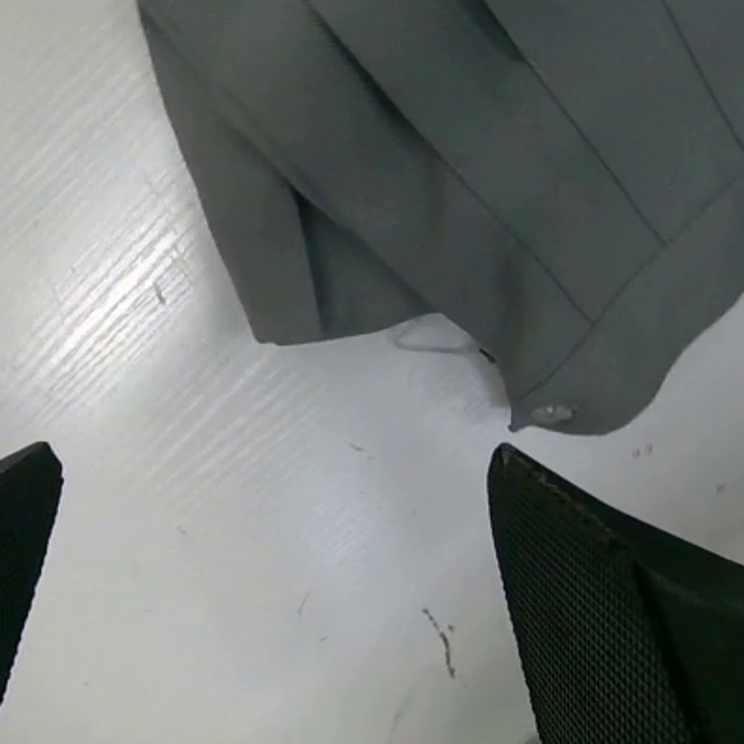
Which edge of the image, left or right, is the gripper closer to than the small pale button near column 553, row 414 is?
left
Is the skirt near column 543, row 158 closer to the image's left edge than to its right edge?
no
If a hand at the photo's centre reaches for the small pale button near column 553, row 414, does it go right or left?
right
